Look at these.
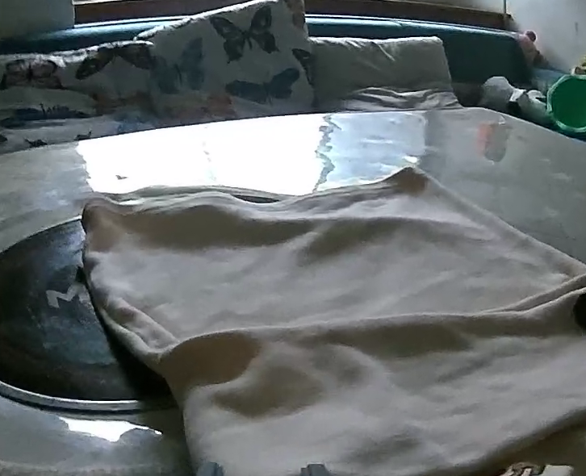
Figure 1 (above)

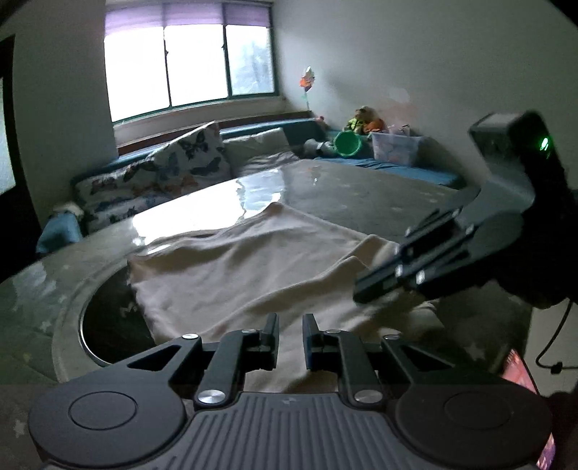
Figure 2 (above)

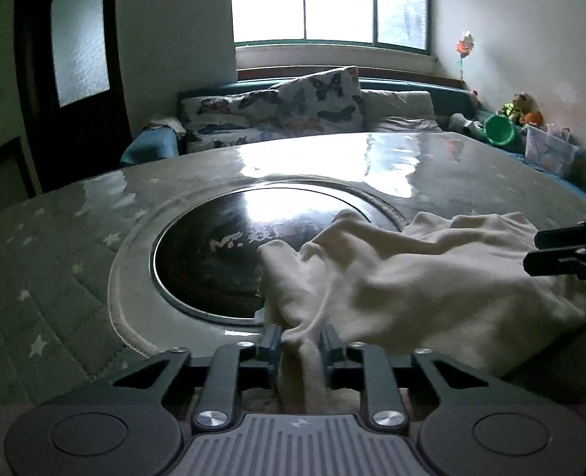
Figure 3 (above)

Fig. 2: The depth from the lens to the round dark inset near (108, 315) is 26.2 cm.
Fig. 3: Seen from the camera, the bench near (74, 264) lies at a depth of 27.2 cm.
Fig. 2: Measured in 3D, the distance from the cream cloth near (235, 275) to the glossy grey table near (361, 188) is 36.7 cm.
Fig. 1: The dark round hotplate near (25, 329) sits 29.3 cm from the camera.
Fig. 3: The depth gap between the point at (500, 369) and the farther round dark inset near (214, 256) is 14.6 cm.
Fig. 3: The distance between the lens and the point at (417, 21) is 241.0 cm.
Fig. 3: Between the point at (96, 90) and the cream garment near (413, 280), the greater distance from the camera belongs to the point at (96, 90).
